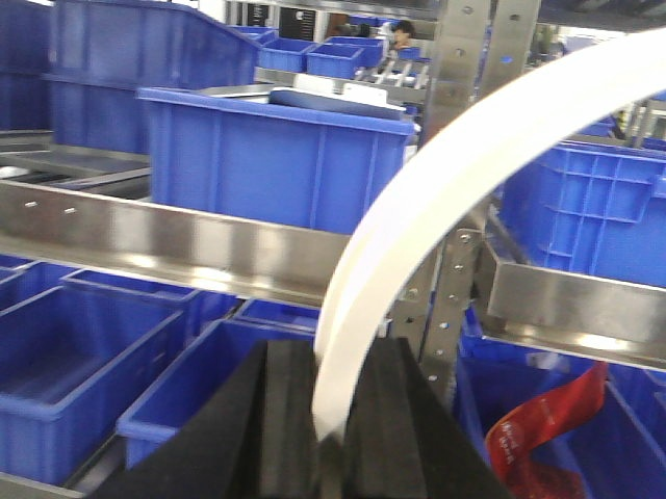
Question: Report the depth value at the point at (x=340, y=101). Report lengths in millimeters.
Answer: ~732 millimeters

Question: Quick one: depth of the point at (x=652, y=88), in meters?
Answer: ~0.080 meters

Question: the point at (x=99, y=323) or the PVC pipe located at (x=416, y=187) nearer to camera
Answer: the PVC pipe located at (x=416, y=187)

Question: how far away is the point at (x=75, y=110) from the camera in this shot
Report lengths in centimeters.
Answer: ~106.4 centimeters

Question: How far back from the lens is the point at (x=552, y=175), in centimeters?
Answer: ~68.9 centimeters

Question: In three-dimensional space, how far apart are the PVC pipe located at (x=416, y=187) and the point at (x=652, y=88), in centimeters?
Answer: ~3.9 centimeters

